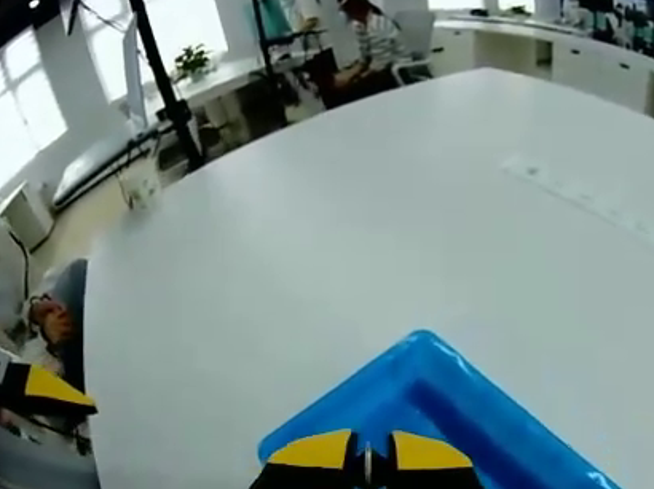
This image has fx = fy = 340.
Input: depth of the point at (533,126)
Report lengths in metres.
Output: 0.49 metres
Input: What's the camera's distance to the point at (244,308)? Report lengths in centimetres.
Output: 31 centimetres
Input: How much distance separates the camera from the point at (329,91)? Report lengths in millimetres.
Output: 2072 millimetres
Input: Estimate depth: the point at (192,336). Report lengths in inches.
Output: 12 inches
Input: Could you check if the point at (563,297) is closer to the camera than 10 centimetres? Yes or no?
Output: No
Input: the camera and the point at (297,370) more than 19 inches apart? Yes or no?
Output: No
